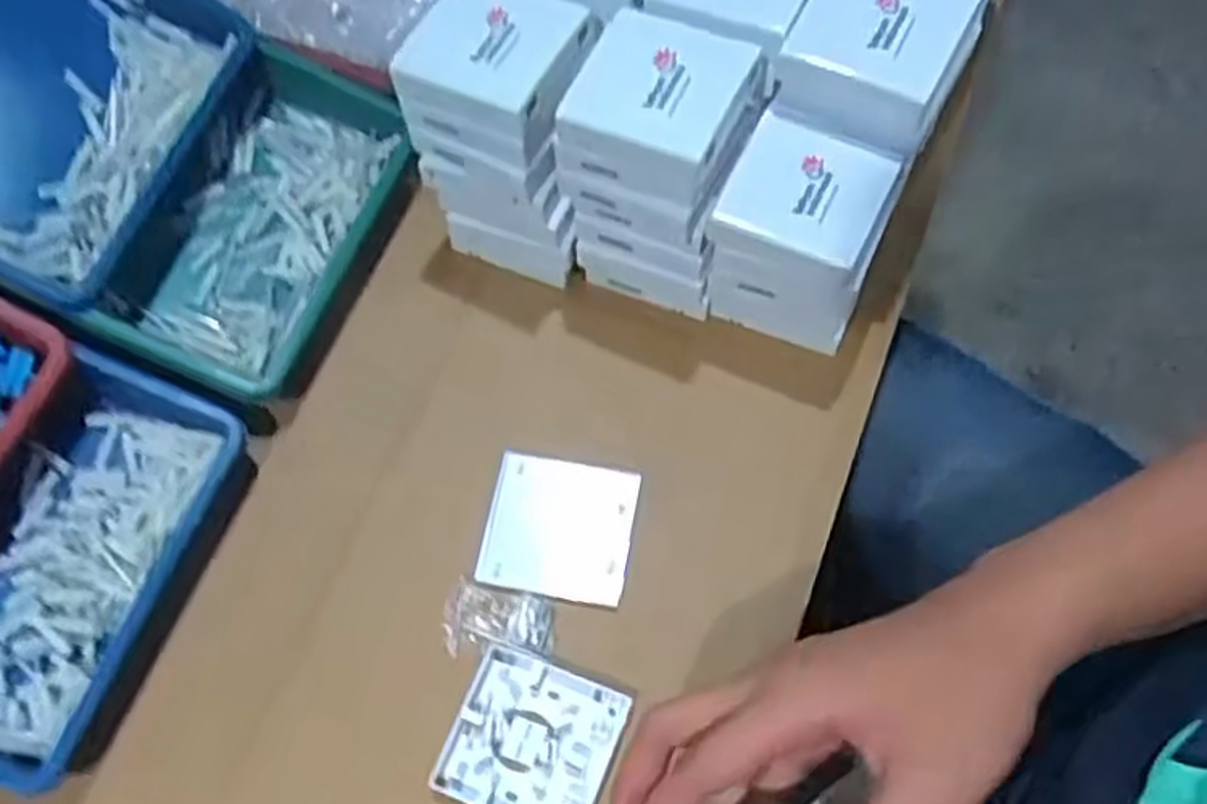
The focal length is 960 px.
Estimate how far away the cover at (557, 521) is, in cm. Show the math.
Opposite edges: (485, 521), (631, 546)
Actual size ≈ 9.0 cm
Apparent size = √((631 - 485)² + (546 - 521)²) = 148 px
Depth = focal length · actual size / apparent size = 960 · 9.0 / 148 = 58.4 cm
